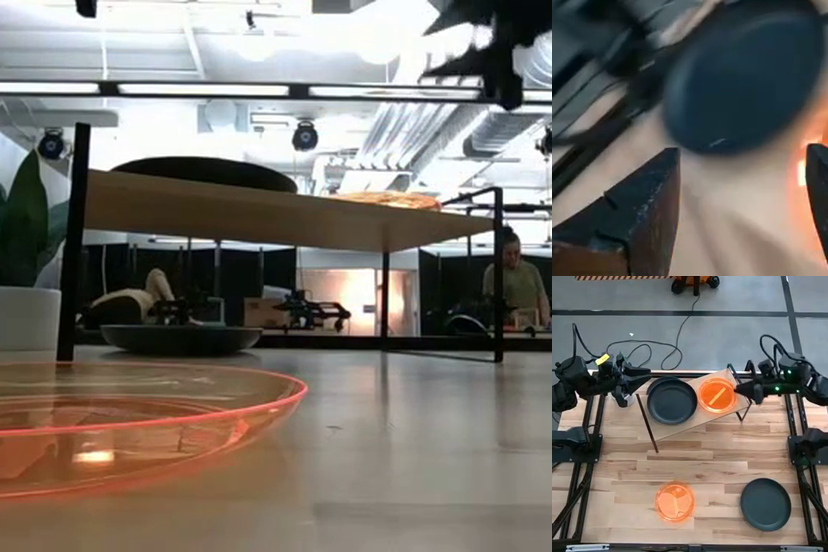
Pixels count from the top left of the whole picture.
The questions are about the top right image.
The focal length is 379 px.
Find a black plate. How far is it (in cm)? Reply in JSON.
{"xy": [754, 78], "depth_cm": 34.8}
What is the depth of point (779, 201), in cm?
28.5
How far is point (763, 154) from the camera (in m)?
0.32
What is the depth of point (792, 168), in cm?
29.4
